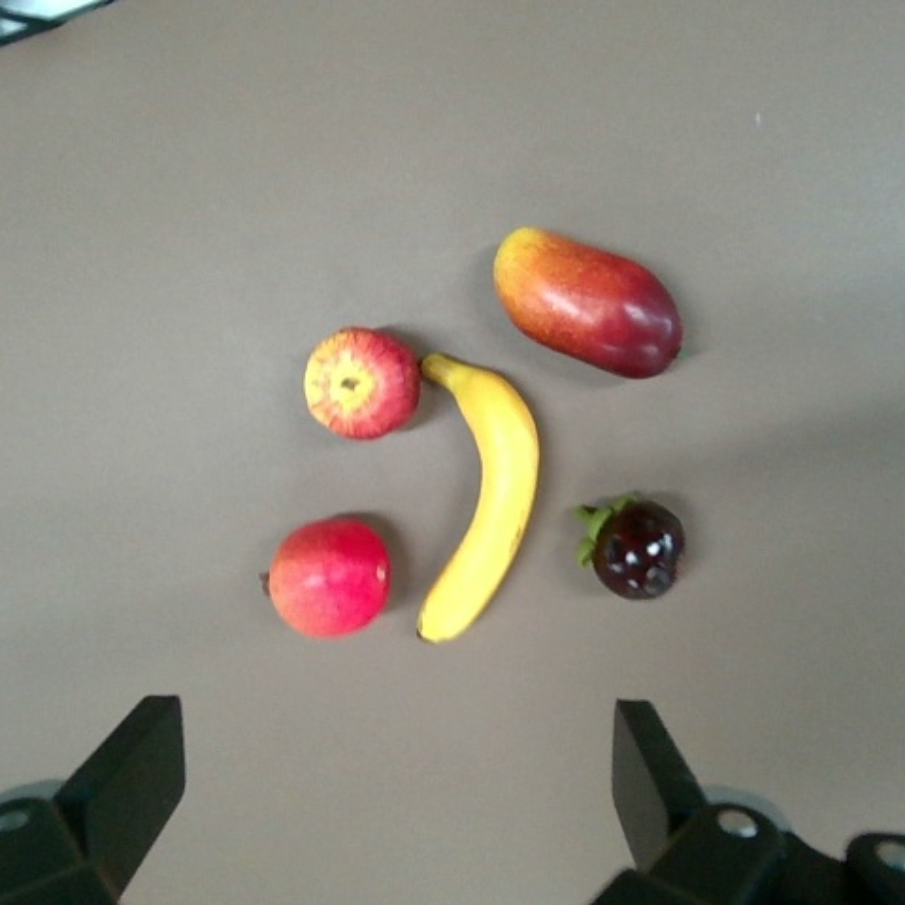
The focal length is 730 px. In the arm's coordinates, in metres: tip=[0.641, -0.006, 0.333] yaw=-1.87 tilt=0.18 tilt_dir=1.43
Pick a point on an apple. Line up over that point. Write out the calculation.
Apple: pixel (359, 383)
Spot straight below the gripper: (512, 505)
Offset right in the picture ~ -0.088 m
Offset up in the picture ~ 0.078 m
Picture right, in the arm's axes = (cos(yaw), sin(yaw)) = (cos(-1.87), sin(-1.87)) = (-0.295, -0.956)
Picture up, in the arm's axes = (-sin(yaw), cos(yaw)) = (0.956, -0.295)
Move = offset right * picture right + offset up * picture up = -0.088 * (-0.295, -0.956) + 0.078 * (0.956, -0.295) = (0.101, 0.061) m
Goal = tip + move = (0.641, -0.006) + (0.101, 0.061) = (0.742, 0.055) m
Distance to move = sqrt(0.101**2 + 0.061**2) = 0.118 m
Lined up already (within 0.02 m)? 0.118 >= 0.02, so no
